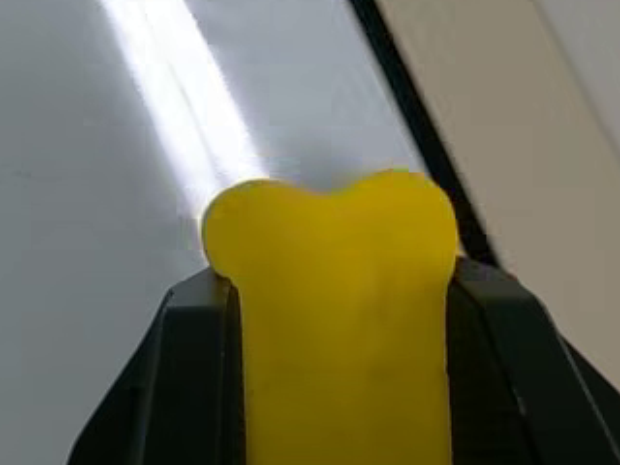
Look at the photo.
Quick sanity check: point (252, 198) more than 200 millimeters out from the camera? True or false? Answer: false
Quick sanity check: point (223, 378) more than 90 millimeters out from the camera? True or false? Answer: false
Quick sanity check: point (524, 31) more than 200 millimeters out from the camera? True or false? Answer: false
